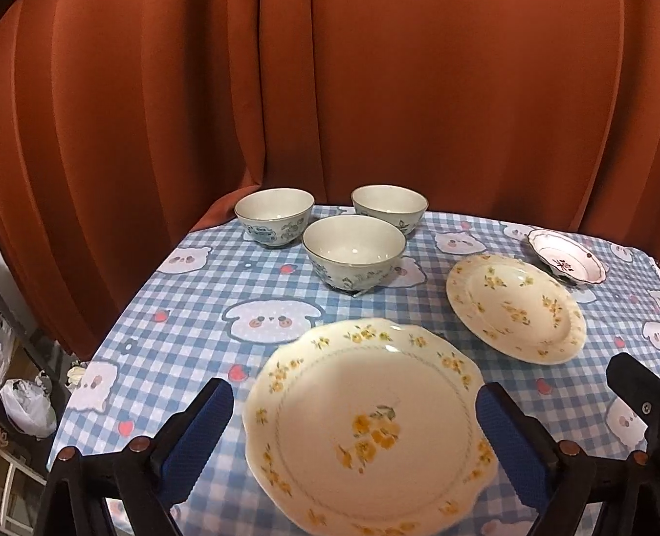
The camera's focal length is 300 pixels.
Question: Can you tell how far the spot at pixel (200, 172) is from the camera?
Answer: about 22.9 inches

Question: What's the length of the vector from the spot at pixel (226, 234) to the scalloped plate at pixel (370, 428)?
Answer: about 16.6 inches

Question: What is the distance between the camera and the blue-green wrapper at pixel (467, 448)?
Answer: no blue-green wrapper in view

